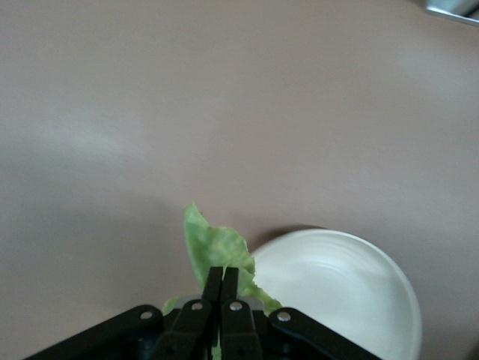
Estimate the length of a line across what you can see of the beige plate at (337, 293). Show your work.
Actual size ≈ 17.4 cm
Opposite edges: (268, 243), (422, 325)
Size in pixels = √((422 - 268)² + (325 - 243)²) = 174 px
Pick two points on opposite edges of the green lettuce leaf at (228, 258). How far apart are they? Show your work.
Actual size ≈ 3.5 cm
Opposite edges: (195, 278), (248, 248)
Size in pixels = √((248 - 195)² + (278 - 248)²) = 61 px
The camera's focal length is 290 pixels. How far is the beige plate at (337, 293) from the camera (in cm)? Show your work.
Distance = focal length · actual size / size in pixels = 290 · 17.4 / 174 = 29.0 cm
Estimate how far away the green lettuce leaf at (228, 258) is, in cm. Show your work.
Distance = focal length · actual size / size in pixels = 290 · 3.5 / 61 = 16.6 cm
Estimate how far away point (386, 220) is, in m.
0.306
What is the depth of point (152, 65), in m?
0.303
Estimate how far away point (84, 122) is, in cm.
30.2
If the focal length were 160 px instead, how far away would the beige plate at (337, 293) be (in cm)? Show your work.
Distance = focal length · actual size / size in pixels = 160 · 17.4 / 174 = 16.0 cm
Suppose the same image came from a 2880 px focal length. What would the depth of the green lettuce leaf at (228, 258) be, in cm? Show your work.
Distance = focal length · actual size / size in pixels = 2880 · 3.5 / 61 = 165.2 cm
